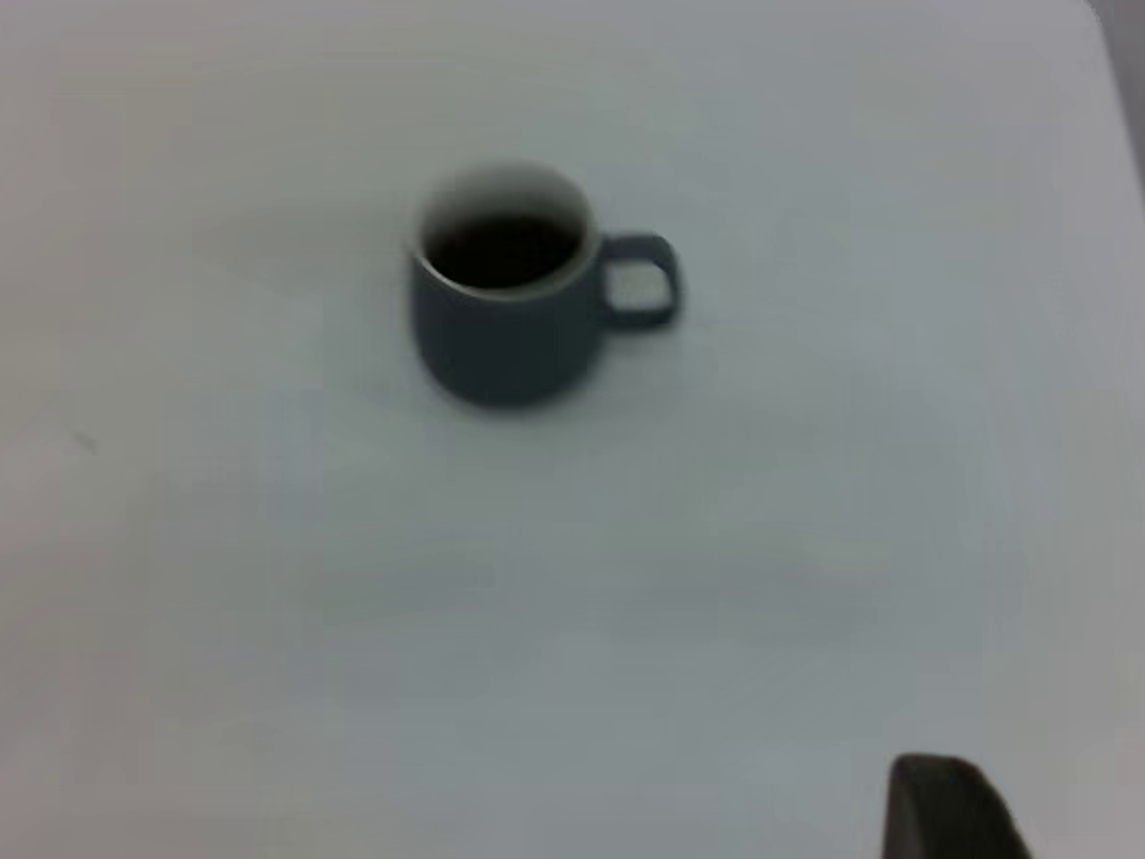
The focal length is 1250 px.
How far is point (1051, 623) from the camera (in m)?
0.55
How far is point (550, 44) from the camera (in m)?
0.71
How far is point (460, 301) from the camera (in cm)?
52.4
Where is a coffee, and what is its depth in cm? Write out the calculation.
Pixel: (501, 250)
Opposite edges: (427, 252), (573, 252)
Span in the image = 573 - 427 = 146 px
Physical span ≈ 6.5 cm
Distance = focal length · physical span / span in the image = 1250 · 6.5 / 146 = 55.7 cm
